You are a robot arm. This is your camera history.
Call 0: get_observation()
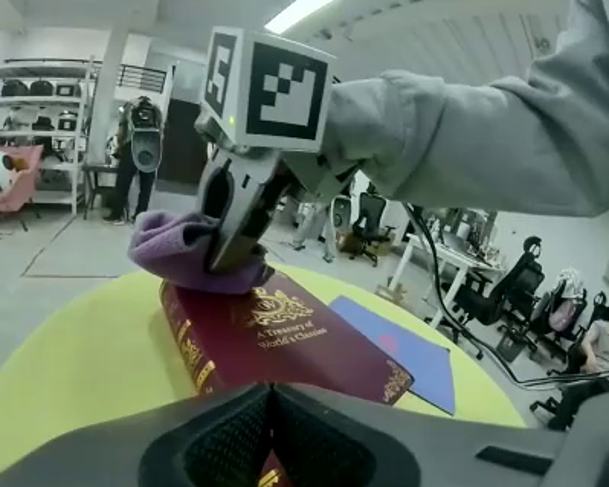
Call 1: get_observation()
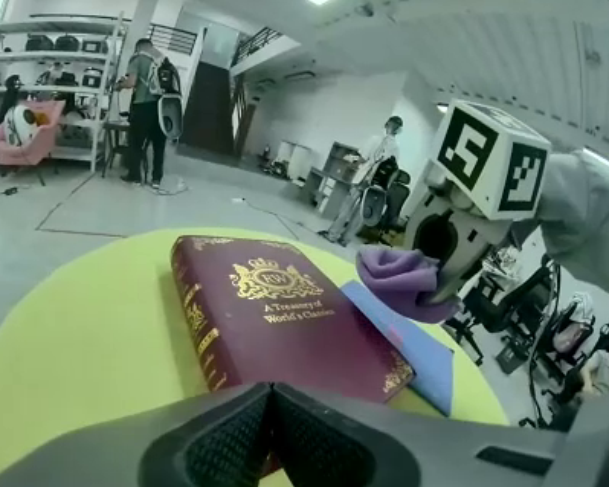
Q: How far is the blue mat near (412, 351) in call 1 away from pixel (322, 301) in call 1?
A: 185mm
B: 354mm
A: A
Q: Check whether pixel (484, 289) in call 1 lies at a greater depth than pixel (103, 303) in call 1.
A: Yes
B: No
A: A
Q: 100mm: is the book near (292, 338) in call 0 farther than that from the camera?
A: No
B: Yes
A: B
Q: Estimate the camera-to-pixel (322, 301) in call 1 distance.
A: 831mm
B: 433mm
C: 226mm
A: C
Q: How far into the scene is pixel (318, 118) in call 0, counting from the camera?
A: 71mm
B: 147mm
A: B
